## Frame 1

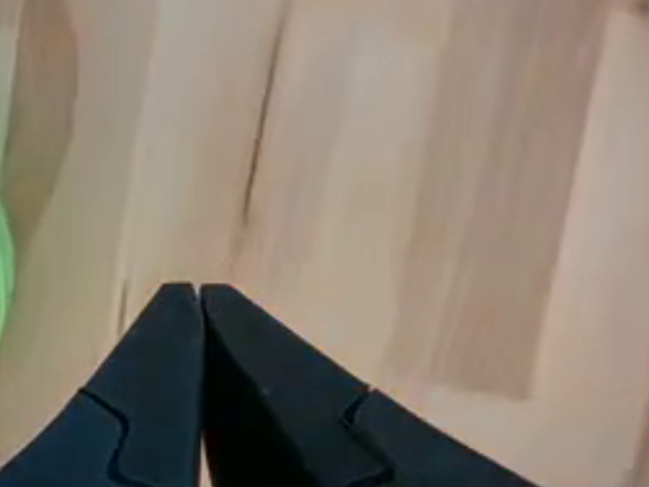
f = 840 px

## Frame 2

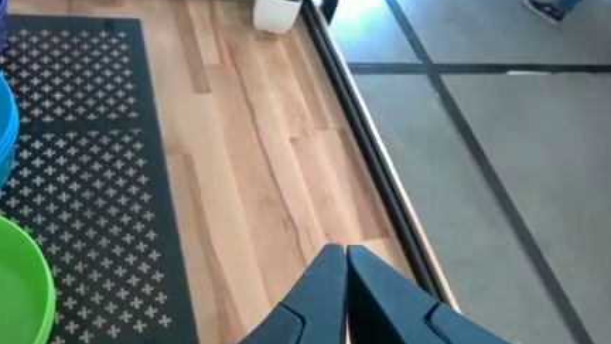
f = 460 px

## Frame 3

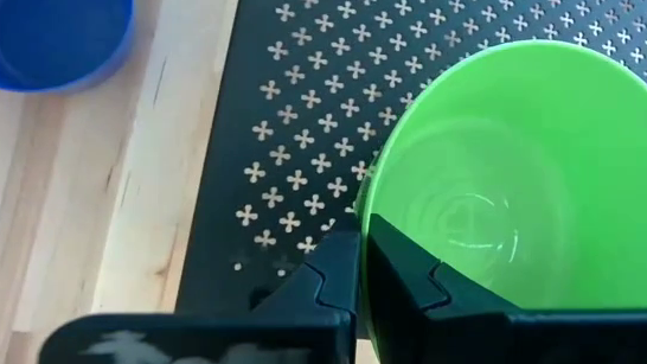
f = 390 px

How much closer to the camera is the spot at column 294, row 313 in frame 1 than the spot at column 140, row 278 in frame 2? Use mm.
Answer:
43
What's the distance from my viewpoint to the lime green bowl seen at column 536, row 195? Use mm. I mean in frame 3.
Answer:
153
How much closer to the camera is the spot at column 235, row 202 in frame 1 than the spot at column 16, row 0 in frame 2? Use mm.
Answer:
357
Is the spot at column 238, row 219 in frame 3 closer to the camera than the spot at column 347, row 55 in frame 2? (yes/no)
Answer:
yes
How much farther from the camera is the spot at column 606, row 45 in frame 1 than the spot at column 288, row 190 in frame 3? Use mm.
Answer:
118
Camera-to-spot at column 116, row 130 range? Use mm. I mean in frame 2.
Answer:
376
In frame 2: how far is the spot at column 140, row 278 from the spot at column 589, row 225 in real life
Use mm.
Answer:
2095
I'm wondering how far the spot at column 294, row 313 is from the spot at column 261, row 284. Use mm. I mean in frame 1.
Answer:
14
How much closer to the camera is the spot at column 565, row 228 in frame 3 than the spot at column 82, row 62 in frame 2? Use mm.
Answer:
250
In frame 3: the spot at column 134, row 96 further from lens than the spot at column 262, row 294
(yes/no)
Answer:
yes
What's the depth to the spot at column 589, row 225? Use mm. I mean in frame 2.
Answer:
1931
